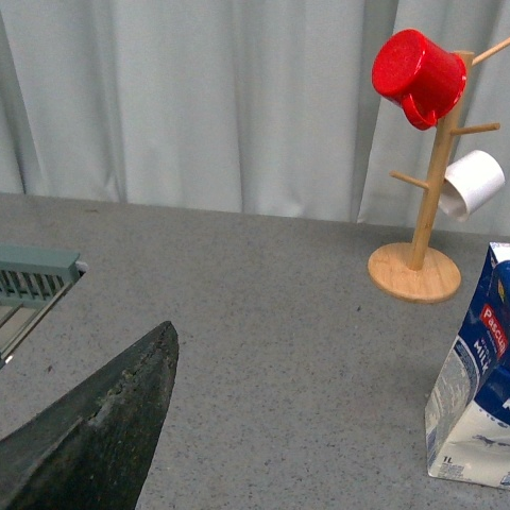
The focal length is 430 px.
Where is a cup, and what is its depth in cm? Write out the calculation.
Pixel: (420, 77)
Endpoints: (385, 43), (452, 106)
Size in the image = √((452 − 385)² + (106 − 43)²) = 92 px
Physical size ≈ 9.2 cm
Distance from the camera = focal length × physical size / size in the image = 430 × 9.2 / 92 = 43.0 cm
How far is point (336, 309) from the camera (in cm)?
53.3
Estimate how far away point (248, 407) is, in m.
0.407
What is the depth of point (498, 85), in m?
0.575
